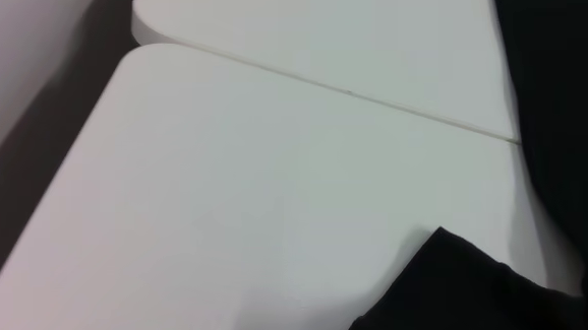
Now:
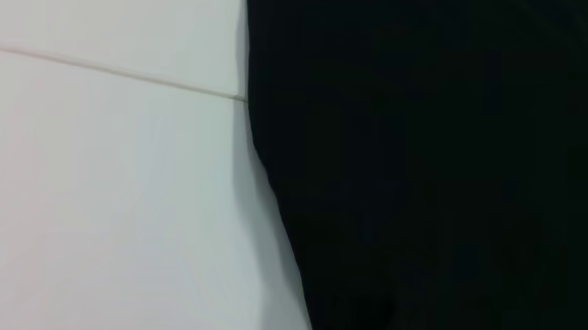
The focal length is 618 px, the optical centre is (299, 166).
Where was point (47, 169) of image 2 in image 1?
[383, 183]
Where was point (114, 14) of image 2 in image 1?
[410, 65]
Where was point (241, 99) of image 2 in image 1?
[516, 142]
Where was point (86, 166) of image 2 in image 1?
[410, 184]
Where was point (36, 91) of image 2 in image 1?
[365, 123]
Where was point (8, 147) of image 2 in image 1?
[355, 164]
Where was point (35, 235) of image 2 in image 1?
[384, 233]
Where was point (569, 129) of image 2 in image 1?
out of view
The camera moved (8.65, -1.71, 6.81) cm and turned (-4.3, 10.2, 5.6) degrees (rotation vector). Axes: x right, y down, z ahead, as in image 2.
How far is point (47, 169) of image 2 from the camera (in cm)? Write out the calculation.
Same point in image 1: (383, 183)
Lens distortion: small
Corrected for the turn = (383, 183) rotated by (4.3, -10.2, -5.6) degrees = (272, 134)
Disparity in x = 272 - 47 = 225 px
Pixels from centre = 272 - 299 = -27 px
Depth = (focal length * move right - pixels from centre * move ahead) / disparity = (618 * 8.65 - (-27) * 6.81) / 225 = (5345.7 - (-183.87)) / 225 = 5529.57 / 225 = 24.6 cm
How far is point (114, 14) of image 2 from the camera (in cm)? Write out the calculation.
Same point in image 1: (410, 65)
Lens distortion: small
Corrected for the turn = (410, 65) rotated by (4.3, -10.2, -5.6) degrees = (287, 13)
Disparity in x = 287 - 114 = 173 px
Pixels from centre = 287 - 299 = -12 px
Depth = (focal length * move right - pixels from centre * move ahead) / disparity = (618 * 8.65 - (-12) * 6.81) / 173 = (5345.7 - (-81.72)) / 173 = 5427.42 / 173 = 31.4 cm
